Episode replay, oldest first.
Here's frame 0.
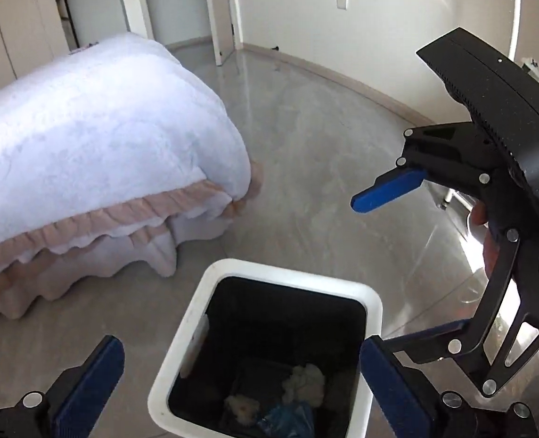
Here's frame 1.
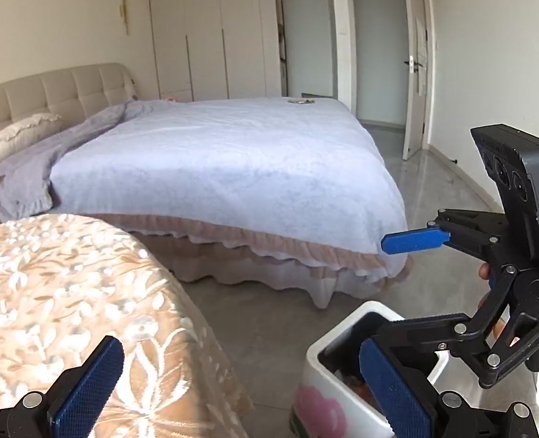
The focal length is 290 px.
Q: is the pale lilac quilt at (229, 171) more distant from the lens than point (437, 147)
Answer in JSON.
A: {"estimate": false}
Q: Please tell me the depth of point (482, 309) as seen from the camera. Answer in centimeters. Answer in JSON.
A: {"estimate_cm": 12.4}
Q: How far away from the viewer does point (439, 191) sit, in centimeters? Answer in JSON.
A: {"estimate_cm": 188.2}
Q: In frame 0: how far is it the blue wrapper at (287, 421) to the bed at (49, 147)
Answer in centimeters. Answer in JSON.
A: {"estimate_cm": 59.5}
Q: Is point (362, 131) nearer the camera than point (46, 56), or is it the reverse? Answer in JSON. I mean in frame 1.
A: {"estimate": "point (362, 131)"}
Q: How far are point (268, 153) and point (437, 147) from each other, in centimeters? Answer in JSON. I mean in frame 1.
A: {"estimate_cm": 269.6}
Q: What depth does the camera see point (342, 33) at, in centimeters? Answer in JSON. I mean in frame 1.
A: {"estimate_cm": 260.3}
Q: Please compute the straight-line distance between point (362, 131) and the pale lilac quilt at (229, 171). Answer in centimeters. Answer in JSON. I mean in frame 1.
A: {"estimate_cm": 60.6}
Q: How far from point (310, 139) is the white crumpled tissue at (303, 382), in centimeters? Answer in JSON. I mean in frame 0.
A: {"estimate_cm": 93.1}
